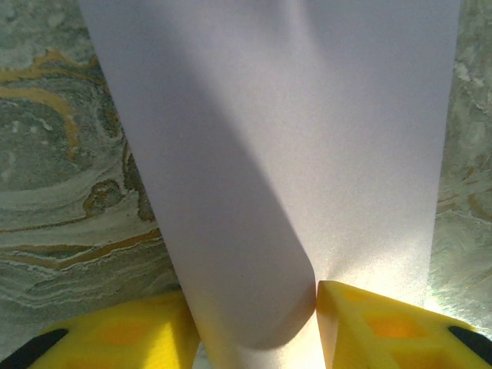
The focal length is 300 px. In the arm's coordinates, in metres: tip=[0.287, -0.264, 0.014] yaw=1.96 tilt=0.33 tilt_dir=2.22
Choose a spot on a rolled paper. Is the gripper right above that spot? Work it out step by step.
Rolled paper: at (307, 115)
Where the gripper would land: (254, 298)
Error right in the image ~ 0.014 m
Error up in the image ~ 0.055 m
Image right, in the arm's axes = (cos(yaw), sin(yaw)) = (cos(1.96), sin(1.96)) = (-0.379, 0.925)
Image up, in the arm's axes = (-sin(yaw), cos(yaw)) = (-0.925, -0.379)
Move = error right * image right + error up * image up = 0.014 * (-0.379, 0.925) + 0.055 * (-0.925, -0.379) = (-0.056, -0.008) m
Goal = tip + move = (0.287, -0.264) + (-0.056, -0.008) = (0.231, -0.272) m
Length of the move = sqrt((-0.056)**2 + (-0.008)**2) = 0.057 m
Lined up (within 0.02 m)? 0.057 >= 0.02, so no
